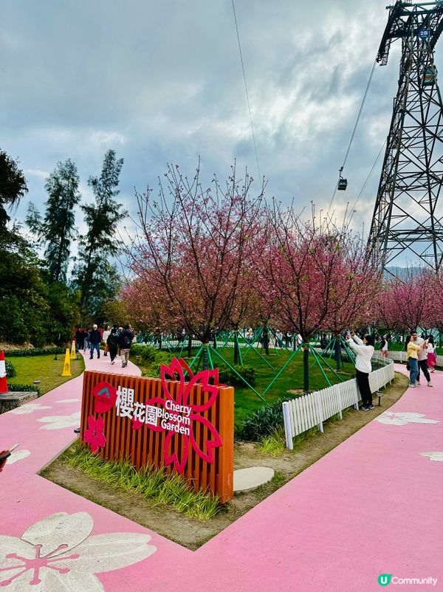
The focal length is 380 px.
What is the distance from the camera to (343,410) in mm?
8656

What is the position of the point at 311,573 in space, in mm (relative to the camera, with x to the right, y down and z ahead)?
(676, 2090, 2865)

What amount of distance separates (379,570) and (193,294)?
22.8 ft

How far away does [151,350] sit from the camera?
17531 millimetres

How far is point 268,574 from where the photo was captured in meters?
2.85

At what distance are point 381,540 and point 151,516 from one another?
216 centimetres

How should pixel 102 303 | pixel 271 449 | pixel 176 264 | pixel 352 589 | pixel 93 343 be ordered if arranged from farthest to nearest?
1. pixel 102 303
2. pixel 93 343
3. pixel 176 264
4. pixel 271 449
5. pixel 352 589

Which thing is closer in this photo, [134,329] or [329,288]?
[329,288]

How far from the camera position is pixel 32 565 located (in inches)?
116

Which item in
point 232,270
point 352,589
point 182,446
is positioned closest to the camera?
point 352,589

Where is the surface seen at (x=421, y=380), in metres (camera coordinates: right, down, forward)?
(7.29, 3.07, 13.81)

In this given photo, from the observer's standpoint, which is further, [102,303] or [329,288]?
[102,303]

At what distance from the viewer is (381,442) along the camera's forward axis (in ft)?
20.7

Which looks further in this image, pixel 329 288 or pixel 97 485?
pixel 329 288

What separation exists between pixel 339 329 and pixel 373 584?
750 cm

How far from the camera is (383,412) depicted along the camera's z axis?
28.5 ft

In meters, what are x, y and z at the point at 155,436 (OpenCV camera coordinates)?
(-0.82, 1.75, 4.73)

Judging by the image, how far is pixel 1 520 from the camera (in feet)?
12.0

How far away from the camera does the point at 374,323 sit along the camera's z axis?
27.0 metres

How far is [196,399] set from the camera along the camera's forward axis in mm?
4293

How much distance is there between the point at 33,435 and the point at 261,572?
5052 mm

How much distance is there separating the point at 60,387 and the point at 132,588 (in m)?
9.50

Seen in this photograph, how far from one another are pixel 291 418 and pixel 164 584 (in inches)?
145
